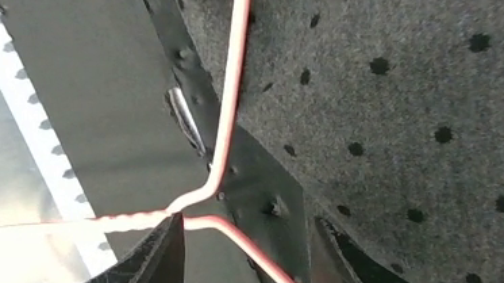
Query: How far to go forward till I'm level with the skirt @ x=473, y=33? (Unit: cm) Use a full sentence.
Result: Depth-wise, along the approach, the skirt @ x=473, y=33 lies in front of the fingers by 0.9 centimetres.
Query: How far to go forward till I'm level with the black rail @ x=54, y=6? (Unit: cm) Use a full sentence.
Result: Depth-wise, along the approach, the black rail @ x=54, y=6 lies in front of the fingers by 8.7 centimetres.
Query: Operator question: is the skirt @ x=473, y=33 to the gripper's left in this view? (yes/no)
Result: No
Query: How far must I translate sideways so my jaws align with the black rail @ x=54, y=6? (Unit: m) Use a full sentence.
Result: Lining my fingers up with the black rail @ x=54, y=6 takes a sideways move of 0.071 metres left.
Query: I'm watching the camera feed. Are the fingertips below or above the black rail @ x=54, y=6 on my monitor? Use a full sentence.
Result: In the picture, the fingertips are below the black rail @ x=54, y=6.
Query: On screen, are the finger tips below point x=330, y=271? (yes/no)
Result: No.
